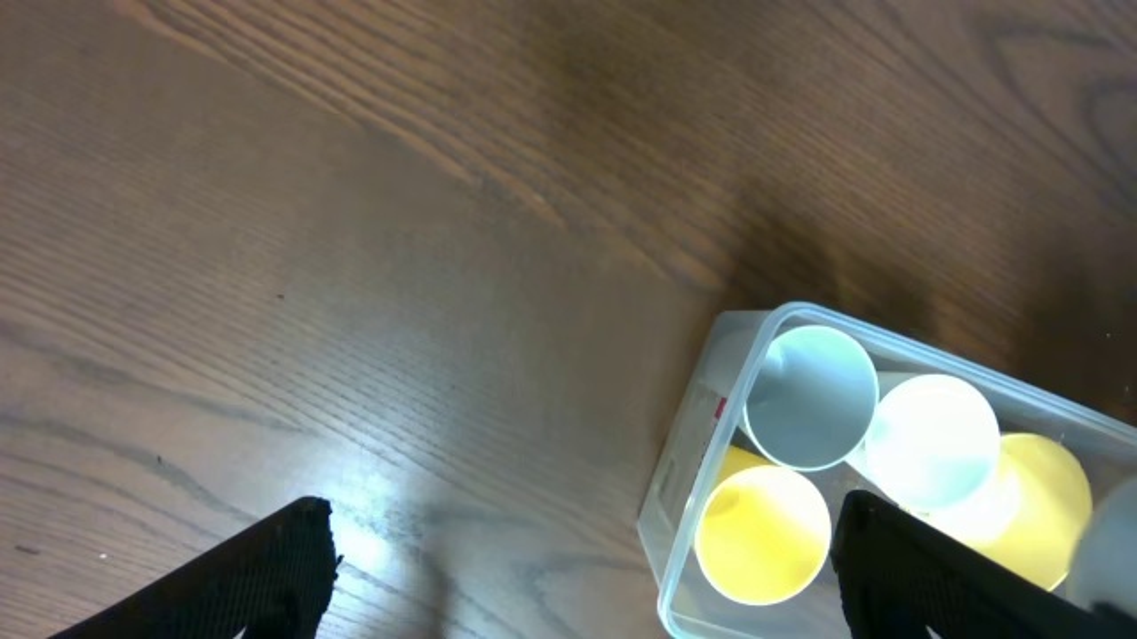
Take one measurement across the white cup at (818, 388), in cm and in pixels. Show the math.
Real size ≈ 7.8 cm
Opposite edges: (788, 465), (841, 332)
Apparent size = √((841 − 788)² + (465 − 332)²) = 143 px
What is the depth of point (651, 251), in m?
0.375
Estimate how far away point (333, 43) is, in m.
0.337
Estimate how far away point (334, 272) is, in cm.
34.9
